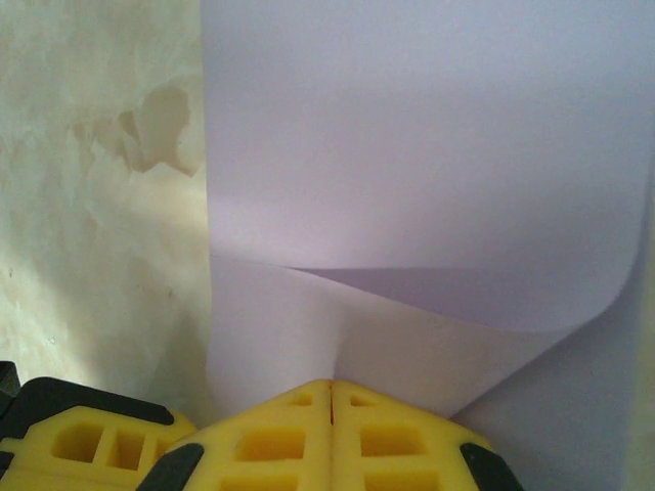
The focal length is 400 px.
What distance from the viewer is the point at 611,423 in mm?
64

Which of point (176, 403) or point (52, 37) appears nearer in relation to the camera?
point (176, 403)

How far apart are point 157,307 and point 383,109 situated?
10.1 centimetres

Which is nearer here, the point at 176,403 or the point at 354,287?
the point at 354,287

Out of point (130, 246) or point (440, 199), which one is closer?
point (440, 199)

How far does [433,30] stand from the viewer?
75mm

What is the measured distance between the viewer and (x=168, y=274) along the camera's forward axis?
0.432 feet

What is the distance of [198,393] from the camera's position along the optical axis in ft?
0.418

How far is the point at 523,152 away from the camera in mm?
68

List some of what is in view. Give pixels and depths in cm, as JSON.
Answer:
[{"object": "sheet", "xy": [430, 133], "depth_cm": 7.7}]

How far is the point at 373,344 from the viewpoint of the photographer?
0.088m

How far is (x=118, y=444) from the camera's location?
107 mm

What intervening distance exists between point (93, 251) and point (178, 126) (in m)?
0.073

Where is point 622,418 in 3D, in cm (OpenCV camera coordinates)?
(4.7, 2.7, 6.3)

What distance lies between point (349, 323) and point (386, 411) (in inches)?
0.87

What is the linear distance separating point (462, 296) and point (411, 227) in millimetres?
16

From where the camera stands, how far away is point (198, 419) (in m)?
0.129

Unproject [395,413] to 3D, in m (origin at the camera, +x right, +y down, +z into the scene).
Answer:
(0.012, 0.030, 0.074)
